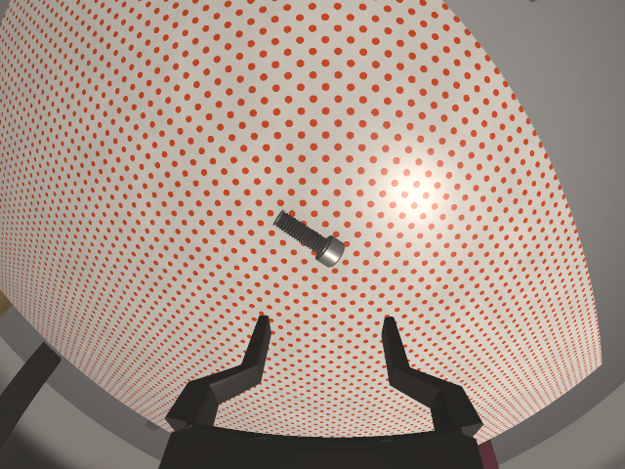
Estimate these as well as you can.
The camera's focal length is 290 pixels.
### Please tell me the depth of pixel x=448, y=176 as seen from the camera.
22.6 cm.

### From the camera, how far is the bolt at x=311, y=238?
23.9 cm.

### How far back from the lens is pixel x=572, y=273?
25.9 cm.

### How far does pixel x=302, y=265 sit from the bolt at x=311, y=238?
4.3 cm.

### Looking at this photo, would you say pixel x=167, y=309 is nearer to the camera than pixel x=329, y=116?
No.

### Depth reading at pixel x=302, y=265?
27.2 cm.

### So how far away from us is pixel x=183, y=21 in this picture?
18.0 cm.

